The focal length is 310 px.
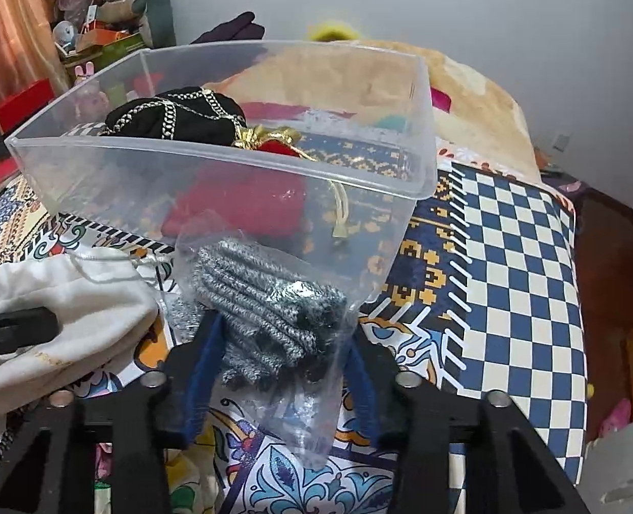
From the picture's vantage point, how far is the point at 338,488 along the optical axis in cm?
9.7

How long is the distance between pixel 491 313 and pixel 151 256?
188mm

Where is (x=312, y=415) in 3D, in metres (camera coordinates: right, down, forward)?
(0.000, 0.062, 0.112)

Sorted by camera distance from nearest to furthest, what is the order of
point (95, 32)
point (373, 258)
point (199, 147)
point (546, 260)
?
point (199, 147)
point (373, 258)
point (546, 260)
point (95, 32)

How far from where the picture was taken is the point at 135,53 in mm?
211

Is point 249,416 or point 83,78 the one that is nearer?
point 249,416

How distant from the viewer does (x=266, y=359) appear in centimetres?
10.3

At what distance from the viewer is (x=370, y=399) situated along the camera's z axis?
0.253ft

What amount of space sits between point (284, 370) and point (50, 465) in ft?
0.274

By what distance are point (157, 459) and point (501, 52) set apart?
1.660m

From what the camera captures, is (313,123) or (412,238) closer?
(412,238)

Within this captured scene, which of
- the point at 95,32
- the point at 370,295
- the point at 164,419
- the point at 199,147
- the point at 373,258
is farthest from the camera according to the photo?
the point at 95,32

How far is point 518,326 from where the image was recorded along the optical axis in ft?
0.452

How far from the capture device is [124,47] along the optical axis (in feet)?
3.532

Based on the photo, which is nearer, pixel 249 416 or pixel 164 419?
pixel 164 419

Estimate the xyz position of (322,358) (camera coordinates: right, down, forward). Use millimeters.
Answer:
(3, 35, 106)

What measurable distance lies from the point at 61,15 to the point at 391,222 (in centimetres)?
224.0

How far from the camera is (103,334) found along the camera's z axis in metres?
0.106

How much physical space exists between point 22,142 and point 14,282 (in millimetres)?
108

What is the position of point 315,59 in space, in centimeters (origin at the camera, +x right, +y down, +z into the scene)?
(0.3, -14.5, 20.1)

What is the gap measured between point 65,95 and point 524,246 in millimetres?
343

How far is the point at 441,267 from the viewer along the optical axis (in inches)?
6.33

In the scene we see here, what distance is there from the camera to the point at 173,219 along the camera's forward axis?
0.141m
